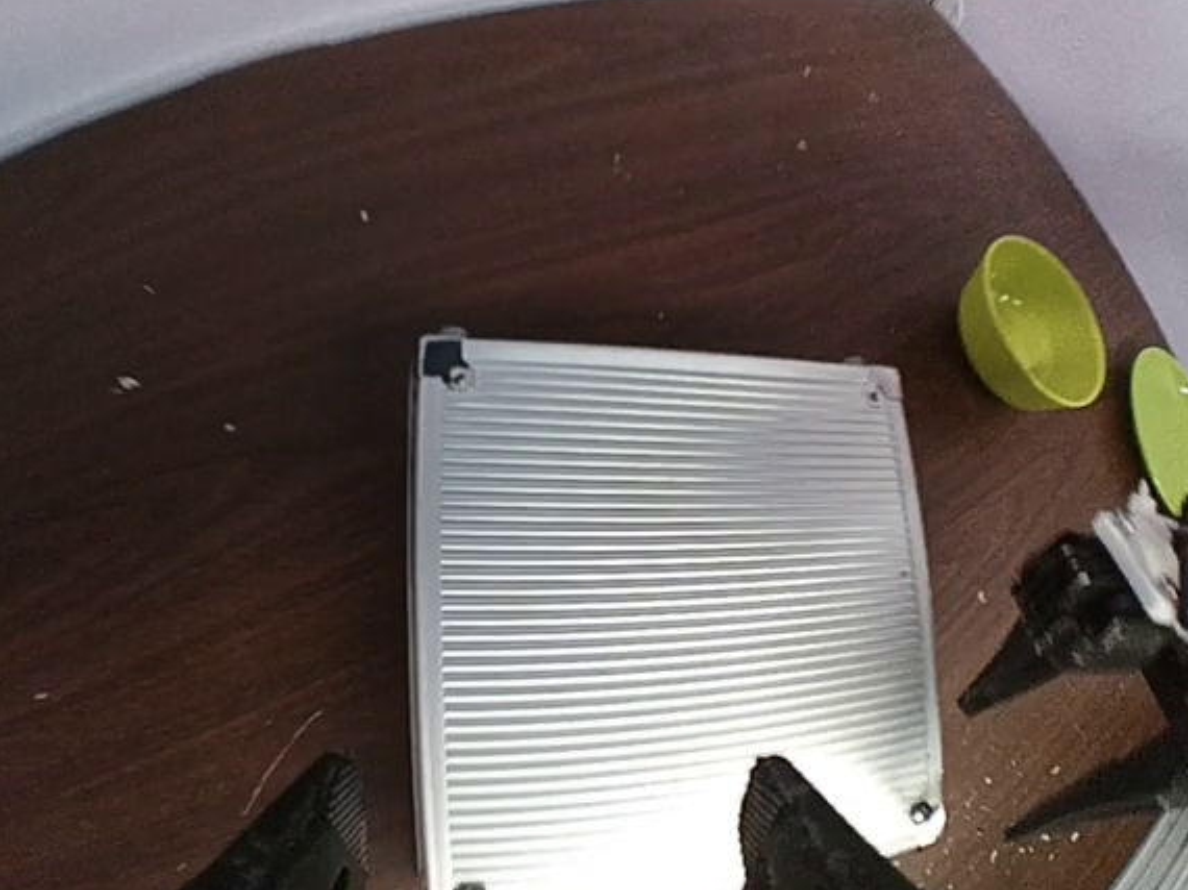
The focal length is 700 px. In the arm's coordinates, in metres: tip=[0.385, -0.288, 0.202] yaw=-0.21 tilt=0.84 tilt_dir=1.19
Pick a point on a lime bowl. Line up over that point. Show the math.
Lime bowl: pixel (1034, 347)
Going straight down, the gripper lands at: (477, 748)
Gap right in the image ≈ 0.354 m
Gap up in the image ≈ 0.213 m
Image right, in the arm's axes = (cos(yaw), sin(yaw)) = (cos(-0.21), sin(-0.21)) = (0.978, -0.208)
Image up, in the arm's axes = (-sin(yaw), cos(yaw)) = (0.208, 0.978)
Move = gap right × image right + gap up × image up = 0.354 × (0.978, -0.208) + 0.213 × (0.208, 0.978) = (0.391, 0.135) m
New position = tip + move = (0.385, -0.288) + (0.391, 0.135) = (0.776, -0.153) m
Distance to move = √(0.391² + 0.135²) = 0.414 m
Lined up before moving (within 0.02 m)? 0.414 ≥ 0.02, so no
